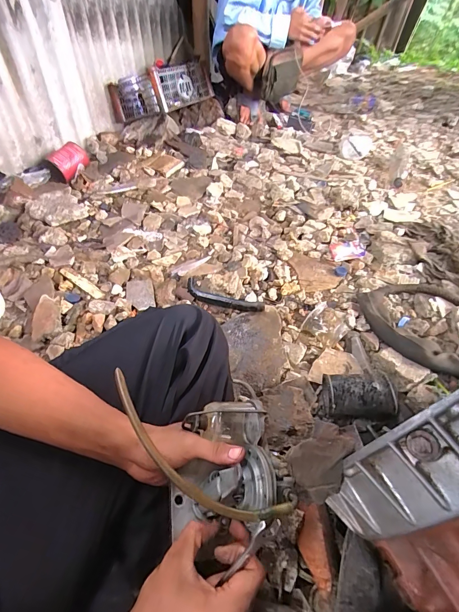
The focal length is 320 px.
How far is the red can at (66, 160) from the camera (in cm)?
113.0
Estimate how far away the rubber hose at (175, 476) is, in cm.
28.8
